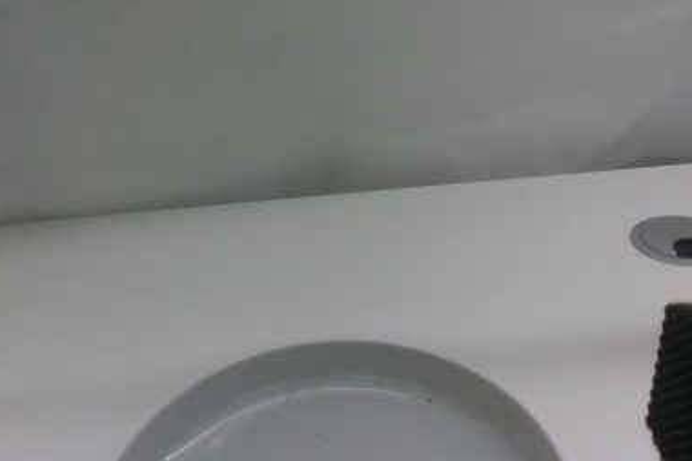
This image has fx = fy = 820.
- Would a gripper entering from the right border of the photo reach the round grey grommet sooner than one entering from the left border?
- yes
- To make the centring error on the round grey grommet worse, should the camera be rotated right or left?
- left
